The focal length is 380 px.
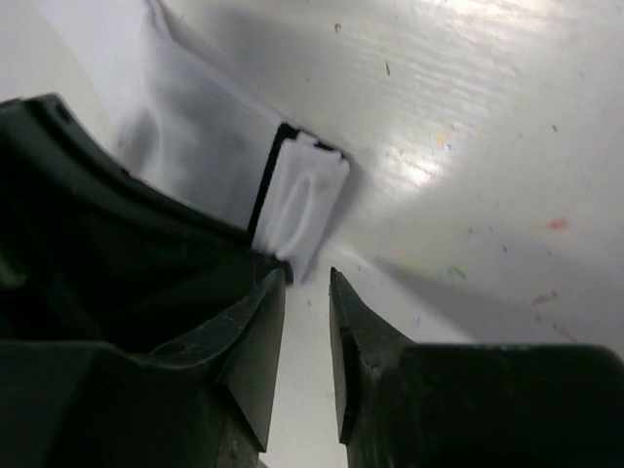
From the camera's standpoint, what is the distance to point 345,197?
16.5cm

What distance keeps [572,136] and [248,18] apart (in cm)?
13.4

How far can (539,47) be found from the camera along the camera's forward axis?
0.362 ft

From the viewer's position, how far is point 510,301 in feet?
0.455

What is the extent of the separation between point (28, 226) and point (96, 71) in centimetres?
16.2

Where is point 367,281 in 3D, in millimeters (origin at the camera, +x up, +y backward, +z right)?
(-22, -173, 21)

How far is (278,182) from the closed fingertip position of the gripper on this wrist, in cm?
4.3

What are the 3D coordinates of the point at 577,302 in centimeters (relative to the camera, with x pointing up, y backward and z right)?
(-2.3, -12.6, 8.6)

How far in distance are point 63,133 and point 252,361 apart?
0.371 feet

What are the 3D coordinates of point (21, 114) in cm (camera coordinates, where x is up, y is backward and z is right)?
(3.7, -12.1, -9.5)

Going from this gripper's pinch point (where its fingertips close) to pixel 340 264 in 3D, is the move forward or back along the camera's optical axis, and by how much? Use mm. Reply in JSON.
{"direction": "forward", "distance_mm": 29}

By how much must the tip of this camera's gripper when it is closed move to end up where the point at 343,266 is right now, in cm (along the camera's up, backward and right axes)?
(0.2, -2.8, 1.6)

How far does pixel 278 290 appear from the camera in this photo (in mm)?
138

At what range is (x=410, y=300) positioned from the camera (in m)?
0.163

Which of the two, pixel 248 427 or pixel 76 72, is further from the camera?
pixel 76 72

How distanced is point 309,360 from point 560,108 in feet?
0.543

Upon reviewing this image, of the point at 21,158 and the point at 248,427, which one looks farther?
the point at 21,158

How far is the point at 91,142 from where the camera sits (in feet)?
0.504

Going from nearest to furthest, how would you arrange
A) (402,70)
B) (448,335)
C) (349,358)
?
(349,358) → (402,70) → (448,335)

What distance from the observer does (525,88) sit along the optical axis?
0.116m

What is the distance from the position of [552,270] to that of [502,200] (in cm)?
2.9

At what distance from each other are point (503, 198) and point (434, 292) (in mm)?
47

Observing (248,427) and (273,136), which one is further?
(273,136)

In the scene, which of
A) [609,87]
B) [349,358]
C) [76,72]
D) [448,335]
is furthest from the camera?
[76,72]

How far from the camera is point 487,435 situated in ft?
0.099

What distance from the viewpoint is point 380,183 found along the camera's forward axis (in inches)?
6.04

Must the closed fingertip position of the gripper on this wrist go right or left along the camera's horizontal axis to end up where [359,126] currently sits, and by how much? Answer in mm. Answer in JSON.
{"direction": "right", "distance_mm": 21}
